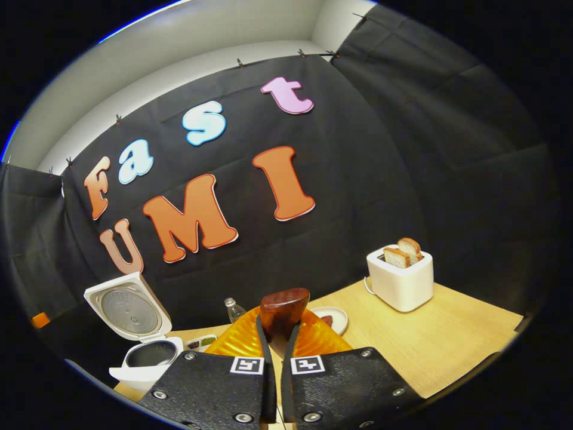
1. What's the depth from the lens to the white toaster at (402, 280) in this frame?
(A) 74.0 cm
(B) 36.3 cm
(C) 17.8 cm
B
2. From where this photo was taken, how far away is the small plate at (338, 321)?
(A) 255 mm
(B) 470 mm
B
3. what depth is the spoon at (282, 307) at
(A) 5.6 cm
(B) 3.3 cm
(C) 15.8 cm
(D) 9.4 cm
D
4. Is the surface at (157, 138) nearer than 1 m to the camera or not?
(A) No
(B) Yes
B
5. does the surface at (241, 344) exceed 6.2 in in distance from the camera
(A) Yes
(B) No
B
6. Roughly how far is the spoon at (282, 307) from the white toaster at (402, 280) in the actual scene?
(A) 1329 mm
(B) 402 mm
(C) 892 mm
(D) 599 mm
B
